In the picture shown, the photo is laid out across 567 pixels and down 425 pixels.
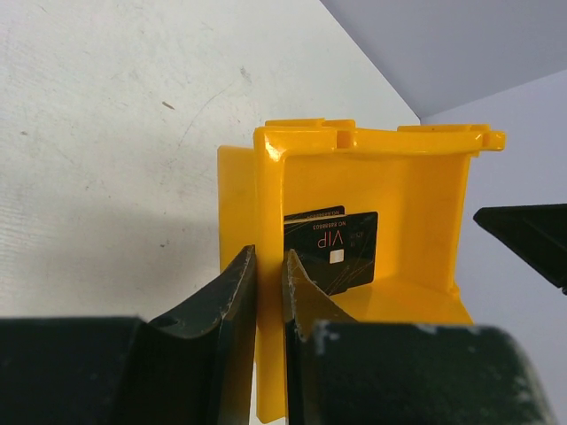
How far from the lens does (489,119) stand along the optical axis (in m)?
0.855

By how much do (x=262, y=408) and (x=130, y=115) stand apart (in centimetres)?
25.5

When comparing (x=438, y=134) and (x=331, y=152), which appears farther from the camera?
(x=438, y=134)

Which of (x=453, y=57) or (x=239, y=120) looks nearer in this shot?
(x=239, y=120)

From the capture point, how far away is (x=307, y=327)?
0.071 meters

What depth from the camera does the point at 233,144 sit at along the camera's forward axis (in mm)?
381

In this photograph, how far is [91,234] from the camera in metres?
0.254

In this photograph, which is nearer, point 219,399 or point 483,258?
point 219,399

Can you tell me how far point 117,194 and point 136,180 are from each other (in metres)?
0.021

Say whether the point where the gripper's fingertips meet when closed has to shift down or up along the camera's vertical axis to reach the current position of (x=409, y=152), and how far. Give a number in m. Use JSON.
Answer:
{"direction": "up", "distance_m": 0.044}

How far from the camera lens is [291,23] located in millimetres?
516

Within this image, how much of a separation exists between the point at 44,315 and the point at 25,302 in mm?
14

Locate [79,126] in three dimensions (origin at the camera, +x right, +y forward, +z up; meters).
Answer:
(-0.152, 0.260, 0.068)

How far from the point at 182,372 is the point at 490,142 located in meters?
0.179

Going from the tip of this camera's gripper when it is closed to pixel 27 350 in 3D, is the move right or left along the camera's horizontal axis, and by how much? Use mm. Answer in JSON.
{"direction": "left", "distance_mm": 19}

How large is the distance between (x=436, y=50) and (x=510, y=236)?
60.6cm

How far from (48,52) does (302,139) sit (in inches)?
9.43

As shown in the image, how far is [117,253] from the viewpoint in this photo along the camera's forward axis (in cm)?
26.5

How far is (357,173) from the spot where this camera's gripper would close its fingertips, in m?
0.102

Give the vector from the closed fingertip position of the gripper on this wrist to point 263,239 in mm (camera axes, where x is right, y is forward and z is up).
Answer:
(-1, -25, 9)

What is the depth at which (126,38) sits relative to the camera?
303 millimetres

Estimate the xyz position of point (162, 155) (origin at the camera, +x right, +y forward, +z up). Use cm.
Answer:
(-10.7, 31.1, 5.5)

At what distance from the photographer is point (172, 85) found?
0.332 metres

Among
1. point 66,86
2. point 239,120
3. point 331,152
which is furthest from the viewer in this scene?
point 239,120

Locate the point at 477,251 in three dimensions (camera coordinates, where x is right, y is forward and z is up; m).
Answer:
(0.453, 0.802, -0.080)

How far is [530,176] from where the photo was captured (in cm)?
76.6

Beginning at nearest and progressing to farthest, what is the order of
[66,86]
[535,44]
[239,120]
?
[66,86] < [239,120] < [535,44]
